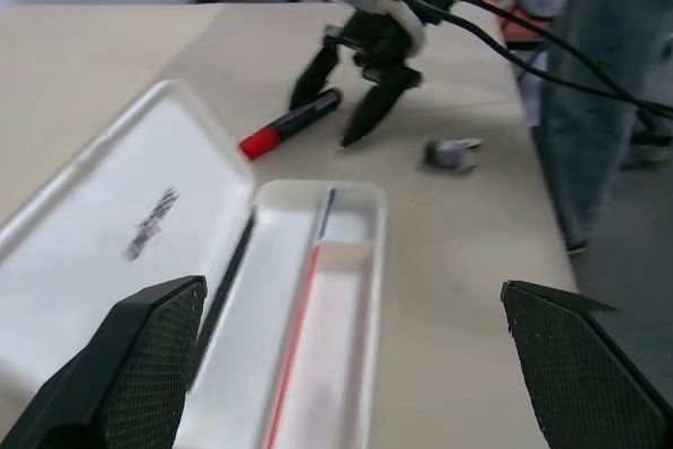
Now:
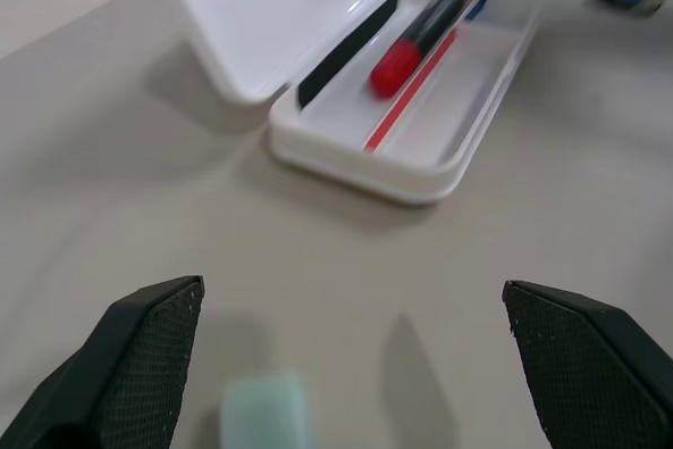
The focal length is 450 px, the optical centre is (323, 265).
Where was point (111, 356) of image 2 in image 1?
on the gripper
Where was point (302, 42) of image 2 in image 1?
hidden
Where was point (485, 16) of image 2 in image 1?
[337, 213]
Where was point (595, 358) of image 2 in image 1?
on the gripper
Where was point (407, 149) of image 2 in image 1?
[303, 415]
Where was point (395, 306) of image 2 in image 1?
out of view
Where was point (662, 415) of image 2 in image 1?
on the gripper
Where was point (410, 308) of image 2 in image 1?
out of view
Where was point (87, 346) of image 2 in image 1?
on the gripper
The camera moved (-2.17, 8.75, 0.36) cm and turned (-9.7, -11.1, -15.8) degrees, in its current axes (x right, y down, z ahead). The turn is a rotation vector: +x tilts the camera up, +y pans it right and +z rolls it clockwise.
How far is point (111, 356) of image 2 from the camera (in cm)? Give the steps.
Same point in image 1: it moves with the camera, so can't triangulate
Depth ≈ 6.5 cm
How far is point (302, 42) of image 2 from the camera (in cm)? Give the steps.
Same point in image 1: hidden, so can't triangulate
Depth ≈ 21.0 cm
